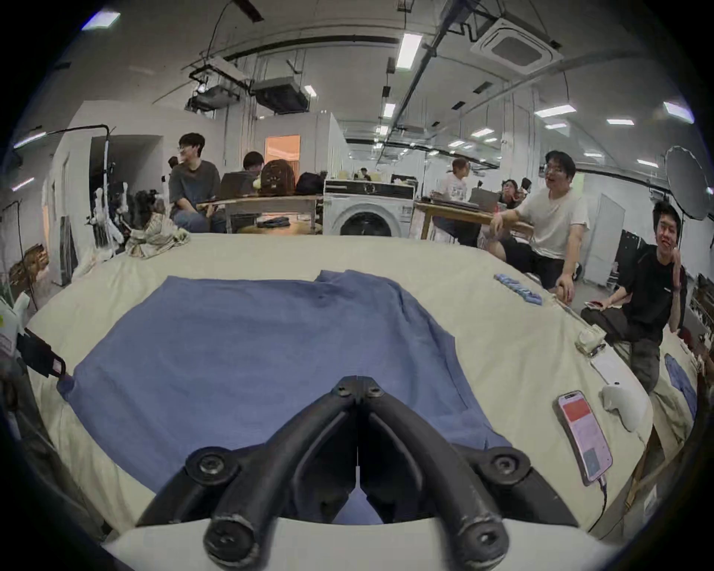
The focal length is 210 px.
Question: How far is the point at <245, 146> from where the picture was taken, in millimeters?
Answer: 4623 mm.

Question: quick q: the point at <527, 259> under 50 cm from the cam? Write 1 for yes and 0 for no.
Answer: 0

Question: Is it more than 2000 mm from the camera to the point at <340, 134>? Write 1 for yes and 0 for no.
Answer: 1

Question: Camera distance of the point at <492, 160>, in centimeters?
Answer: Close to 521.9 cm.

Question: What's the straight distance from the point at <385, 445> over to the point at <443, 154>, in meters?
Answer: Just about 8.419 m.

